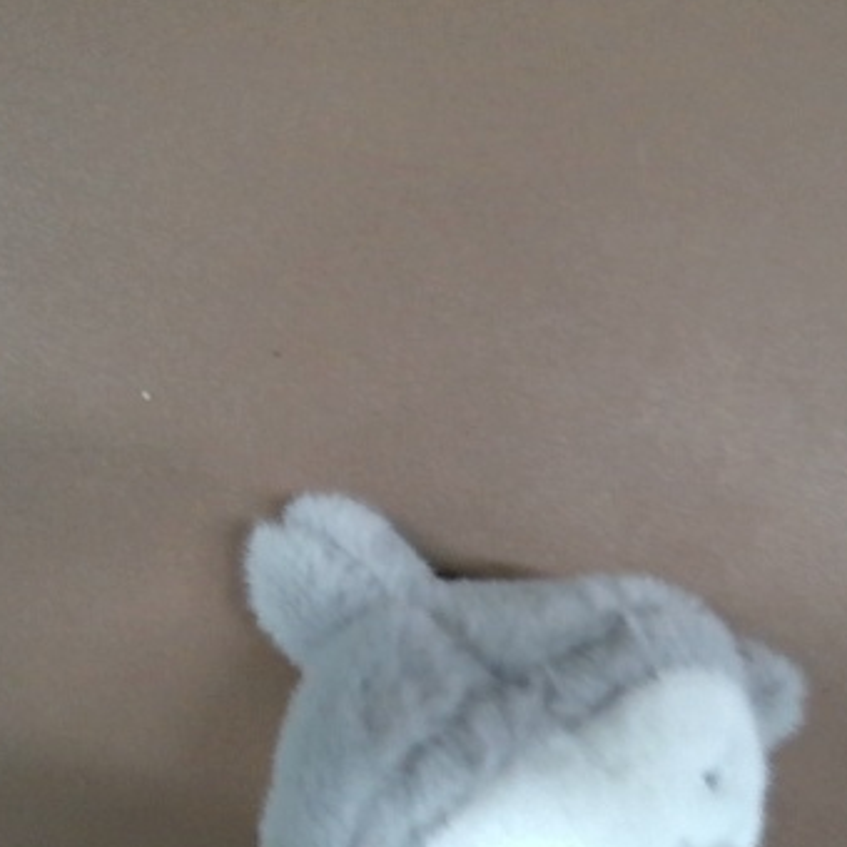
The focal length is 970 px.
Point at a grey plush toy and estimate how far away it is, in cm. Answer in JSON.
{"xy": [511, 820], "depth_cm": 14.1}
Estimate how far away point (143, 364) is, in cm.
18.0
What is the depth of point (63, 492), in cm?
18.0
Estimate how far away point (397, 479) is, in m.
0.192
